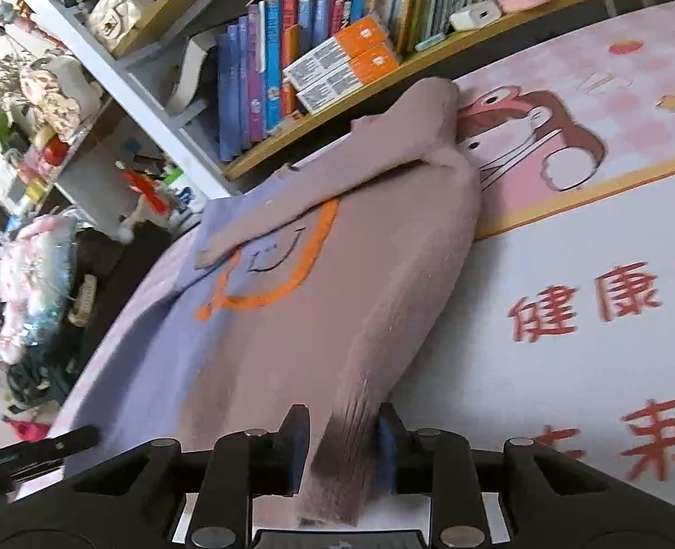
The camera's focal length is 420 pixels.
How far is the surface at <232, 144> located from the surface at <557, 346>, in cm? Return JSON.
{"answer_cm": 66.6}

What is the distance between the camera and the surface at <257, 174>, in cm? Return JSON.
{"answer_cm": 68.6}

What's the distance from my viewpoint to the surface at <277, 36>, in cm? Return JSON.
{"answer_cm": 55.3}

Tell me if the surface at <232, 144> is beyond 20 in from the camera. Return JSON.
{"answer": true}

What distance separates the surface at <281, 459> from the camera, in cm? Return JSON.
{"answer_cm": 8.7}

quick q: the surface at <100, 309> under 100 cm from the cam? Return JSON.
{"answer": true}

